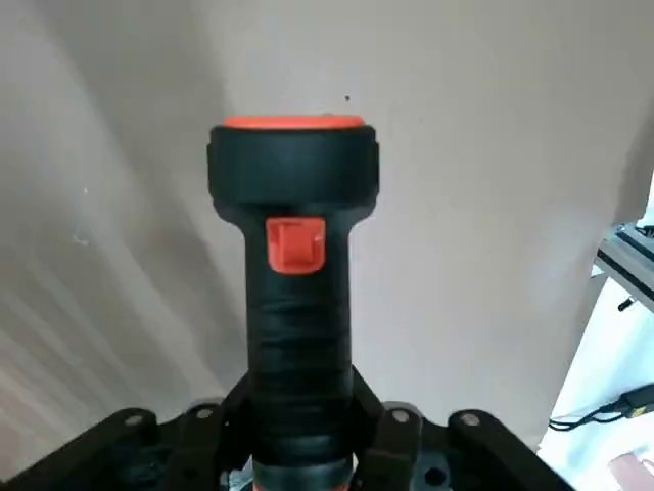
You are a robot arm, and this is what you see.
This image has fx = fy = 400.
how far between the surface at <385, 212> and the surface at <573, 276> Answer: about 26.5 centimeters
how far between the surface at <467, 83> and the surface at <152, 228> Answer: about 25.5 centimeters
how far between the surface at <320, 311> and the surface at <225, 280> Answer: about 25.3 centimeters
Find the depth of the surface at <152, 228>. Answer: about 29.7 centimeters
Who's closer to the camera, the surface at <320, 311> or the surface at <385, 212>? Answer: the surface at <320, 311>
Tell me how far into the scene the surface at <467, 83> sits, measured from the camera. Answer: about 28.4 centimeters
